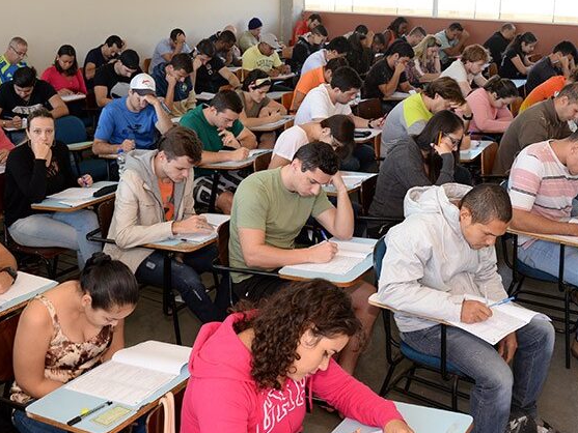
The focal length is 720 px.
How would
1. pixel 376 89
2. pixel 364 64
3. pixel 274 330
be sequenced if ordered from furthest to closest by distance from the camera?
pixel 364 64 > pixel 376 89 > pixel 274 330

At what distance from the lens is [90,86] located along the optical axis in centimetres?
883

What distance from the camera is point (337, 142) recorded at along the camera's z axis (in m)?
4.46

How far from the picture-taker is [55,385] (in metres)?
2.53

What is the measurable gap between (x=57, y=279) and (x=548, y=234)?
3.15 metres

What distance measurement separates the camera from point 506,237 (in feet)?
15.5

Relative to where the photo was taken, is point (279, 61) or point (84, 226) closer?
point (84, 226)

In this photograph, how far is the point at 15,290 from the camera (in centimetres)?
310

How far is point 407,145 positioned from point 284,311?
8.91ft

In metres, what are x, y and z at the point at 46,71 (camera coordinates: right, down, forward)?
(-2.72, -1.62, 8.06)

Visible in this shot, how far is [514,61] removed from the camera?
10.0m

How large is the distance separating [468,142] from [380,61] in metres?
2.89

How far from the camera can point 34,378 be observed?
8.19 ft

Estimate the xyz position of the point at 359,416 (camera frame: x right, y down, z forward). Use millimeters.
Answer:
(215, 612, 2200)

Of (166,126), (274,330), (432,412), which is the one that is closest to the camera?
(274,330)

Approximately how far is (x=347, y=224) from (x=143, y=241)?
1.05 meters

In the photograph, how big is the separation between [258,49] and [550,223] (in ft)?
23.1

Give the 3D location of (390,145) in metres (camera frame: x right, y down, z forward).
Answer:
(0.77, -0.54, 5.52)

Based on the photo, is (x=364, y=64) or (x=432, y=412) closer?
(x=432, y=412)

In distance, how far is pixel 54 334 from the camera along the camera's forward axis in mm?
2505

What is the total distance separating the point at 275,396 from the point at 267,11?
40.0ft

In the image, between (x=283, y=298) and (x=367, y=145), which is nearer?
(x=283, y=298)

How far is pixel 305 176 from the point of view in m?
3.47
